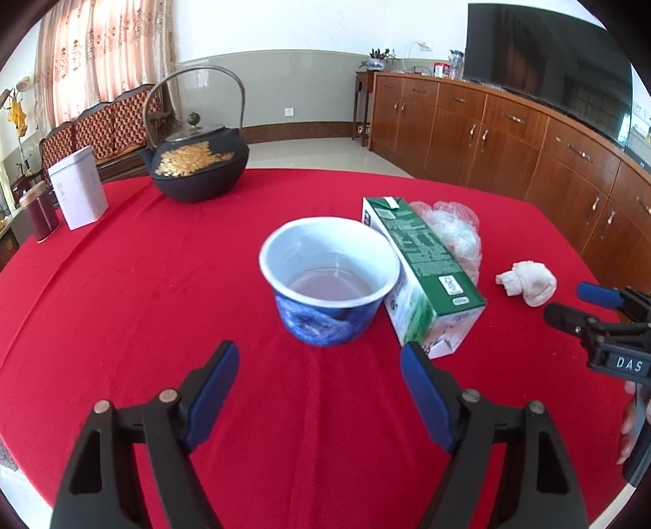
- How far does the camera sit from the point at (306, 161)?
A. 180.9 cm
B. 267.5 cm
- A
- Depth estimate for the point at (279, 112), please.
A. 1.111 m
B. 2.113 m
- B
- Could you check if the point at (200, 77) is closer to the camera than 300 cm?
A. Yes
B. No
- A
